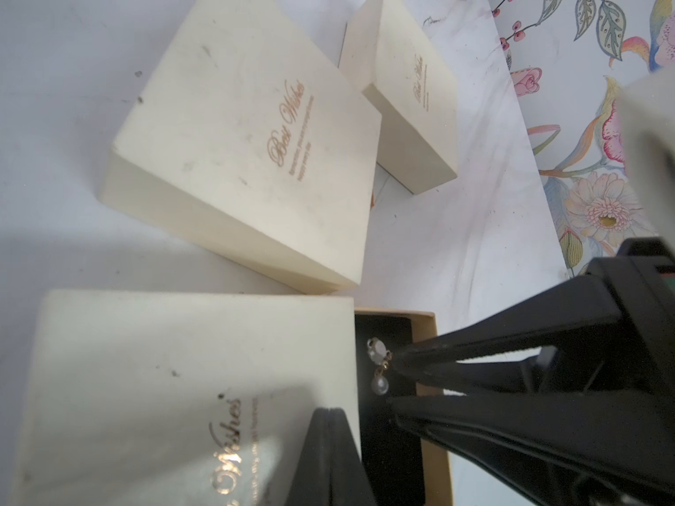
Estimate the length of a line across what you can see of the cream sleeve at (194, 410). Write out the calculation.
Real span ~ 8.4 cm
Edge pixels: (24, 410), (358, 410)
Span in the image = 358 - 24 = 334 px
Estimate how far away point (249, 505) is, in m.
0.07
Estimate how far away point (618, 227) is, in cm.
52.3
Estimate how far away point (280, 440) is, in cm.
8.3
